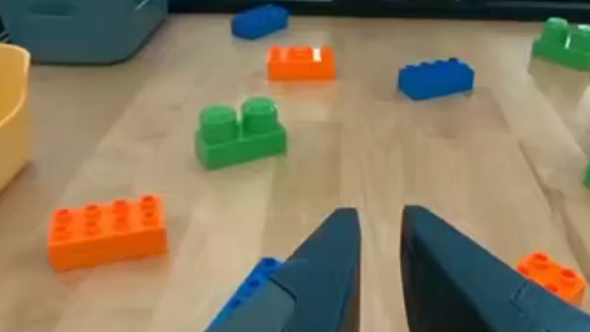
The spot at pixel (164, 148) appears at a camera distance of 0.442 m.
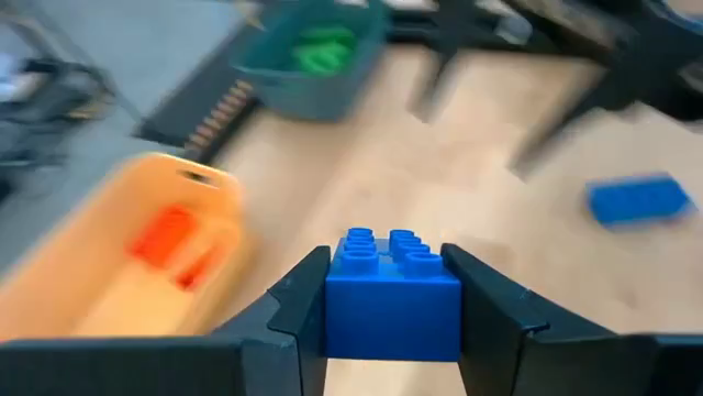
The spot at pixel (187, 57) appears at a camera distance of 2.289 m.
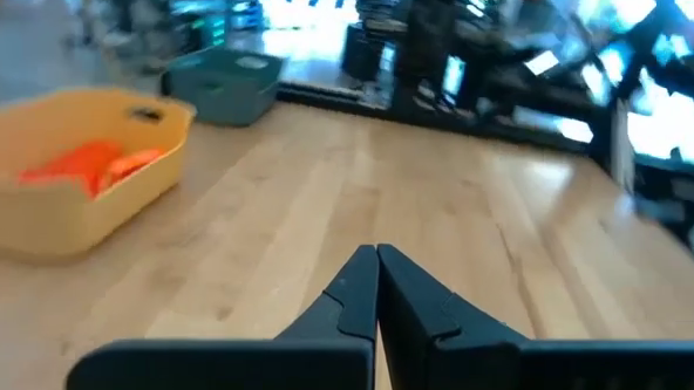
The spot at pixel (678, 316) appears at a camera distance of 0.345 m.
